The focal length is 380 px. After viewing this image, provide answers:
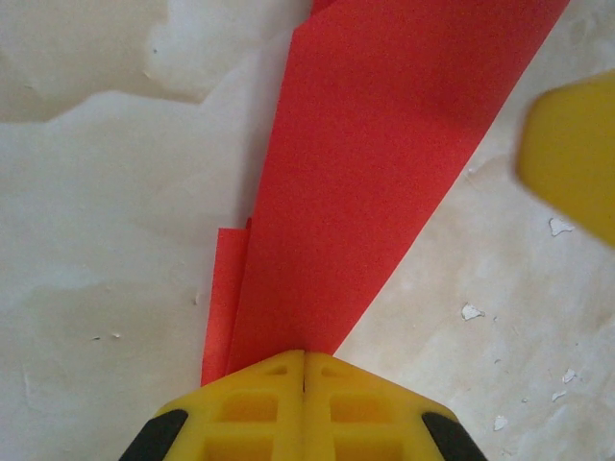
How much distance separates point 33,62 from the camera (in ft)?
0.199

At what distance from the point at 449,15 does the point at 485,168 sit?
1.85 inches

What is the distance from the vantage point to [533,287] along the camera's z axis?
0.140 metres

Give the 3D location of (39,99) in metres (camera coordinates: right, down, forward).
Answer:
(-0.043, -0.022, 0.062)

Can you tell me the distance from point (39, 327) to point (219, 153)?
0.151ft

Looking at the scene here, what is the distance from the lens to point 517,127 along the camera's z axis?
0.395 ft

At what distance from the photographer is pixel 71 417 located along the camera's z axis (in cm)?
7.2

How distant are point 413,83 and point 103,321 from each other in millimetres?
85

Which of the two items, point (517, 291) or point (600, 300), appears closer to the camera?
point (517, 291)

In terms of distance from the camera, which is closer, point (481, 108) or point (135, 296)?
point (135, 296)

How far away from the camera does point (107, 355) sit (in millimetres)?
73

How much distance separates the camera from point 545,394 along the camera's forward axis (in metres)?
0.158

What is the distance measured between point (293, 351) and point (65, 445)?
4.9 centimetres

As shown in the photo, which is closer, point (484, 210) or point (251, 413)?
point (251, 413)

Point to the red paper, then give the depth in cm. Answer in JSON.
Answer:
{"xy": [375, 163], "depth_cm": 8.9}

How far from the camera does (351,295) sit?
0.095m

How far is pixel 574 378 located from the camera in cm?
16.7

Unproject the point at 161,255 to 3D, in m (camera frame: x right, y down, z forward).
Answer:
(-0.028, 0.004, 0.075)
